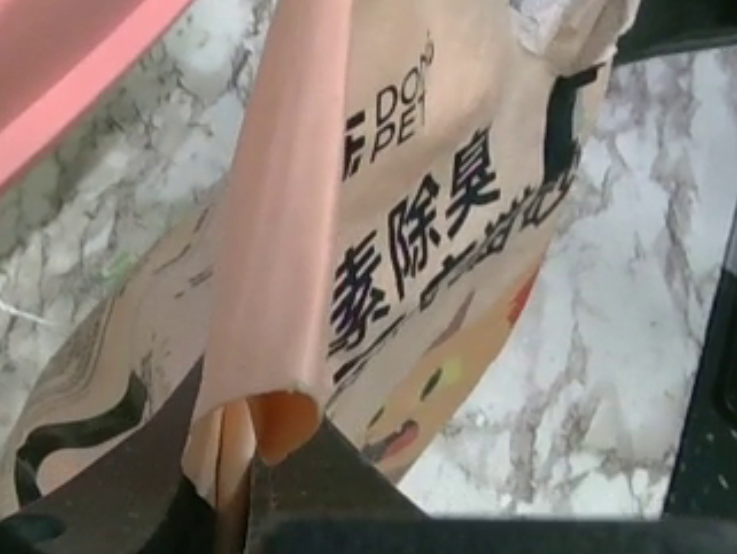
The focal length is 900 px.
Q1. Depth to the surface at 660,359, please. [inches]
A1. 20.5 inches

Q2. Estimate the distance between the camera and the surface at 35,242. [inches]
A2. 13.6 inches

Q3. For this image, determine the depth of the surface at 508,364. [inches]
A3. 18.0 inches

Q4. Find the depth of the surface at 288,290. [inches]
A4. 3.9 inches

